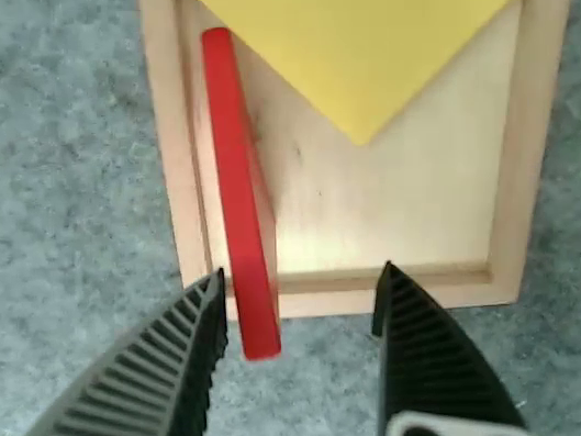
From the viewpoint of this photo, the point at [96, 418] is 3.1 in away.
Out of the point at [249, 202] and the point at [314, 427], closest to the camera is the point at [249, 202].
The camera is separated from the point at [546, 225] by 7.2 in.
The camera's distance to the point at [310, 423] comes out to 8.5 in.
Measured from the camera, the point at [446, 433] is 3.0 in away.
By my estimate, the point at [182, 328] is 4.1 in from the camera.
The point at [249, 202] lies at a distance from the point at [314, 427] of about 5.2 in.
